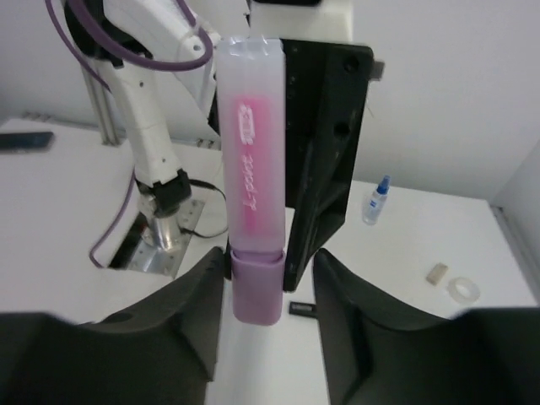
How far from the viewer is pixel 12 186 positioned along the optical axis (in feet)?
2.340

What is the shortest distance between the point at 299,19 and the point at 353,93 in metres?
0.055

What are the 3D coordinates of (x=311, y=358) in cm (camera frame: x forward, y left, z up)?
(52.3, -5.9, -24.3)

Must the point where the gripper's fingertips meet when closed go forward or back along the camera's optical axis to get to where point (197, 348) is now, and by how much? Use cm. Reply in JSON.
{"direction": "back", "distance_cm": 5.6}

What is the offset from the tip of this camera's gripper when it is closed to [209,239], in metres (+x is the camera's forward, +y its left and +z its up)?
(0.520, 0.128, -0.046)

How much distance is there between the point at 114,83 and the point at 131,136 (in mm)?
85

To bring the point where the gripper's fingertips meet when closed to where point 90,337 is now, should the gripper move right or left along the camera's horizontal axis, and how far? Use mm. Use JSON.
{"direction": "left", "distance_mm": 22}

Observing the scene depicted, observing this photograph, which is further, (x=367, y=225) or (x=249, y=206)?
(x=367, y=225)

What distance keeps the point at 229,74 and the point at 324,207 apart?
94mm

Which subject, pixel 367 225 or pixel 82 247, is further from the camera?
pixel 367 225

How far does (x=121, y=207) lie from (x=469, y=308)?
28.21 inches

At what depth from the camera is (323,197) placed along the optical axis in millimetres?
181

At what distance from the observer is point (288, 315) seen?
0.570 meters

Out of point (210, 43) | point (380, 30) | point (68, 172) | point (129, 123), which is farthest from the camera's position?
point (68, 172)

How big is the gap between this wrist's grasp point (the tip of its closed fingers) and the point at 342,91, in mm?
90

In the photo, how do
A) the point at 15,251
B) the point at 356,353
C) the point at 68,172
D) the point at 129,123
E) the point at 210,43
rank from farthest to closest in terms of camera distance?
the point at 68,172 → the point at 15,251 → the point at 129,123 → the point at 210,43 → the point at 356,353

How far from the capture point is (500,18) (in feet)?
2.125

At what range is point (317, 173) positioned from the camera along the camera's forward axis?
0.165m

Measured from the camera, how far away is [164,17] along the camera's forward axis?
32.7 cm

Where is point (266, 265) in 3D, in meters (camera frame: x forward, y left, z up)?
(0.136, 0.003, -0.025)

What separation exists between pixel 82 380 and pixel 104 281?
0.612 metres

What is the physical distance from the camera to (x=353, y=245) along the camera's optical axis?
2.285ft

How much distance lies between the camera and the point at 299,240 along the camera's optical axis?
0.156 metres

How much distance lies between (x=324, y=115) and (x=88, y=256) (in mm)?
593

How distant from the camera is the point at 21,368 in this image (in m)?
0.033

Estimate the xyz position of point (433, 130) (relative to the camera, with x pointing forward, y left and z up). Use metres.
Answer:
(0.825, -0.398, 0.186)
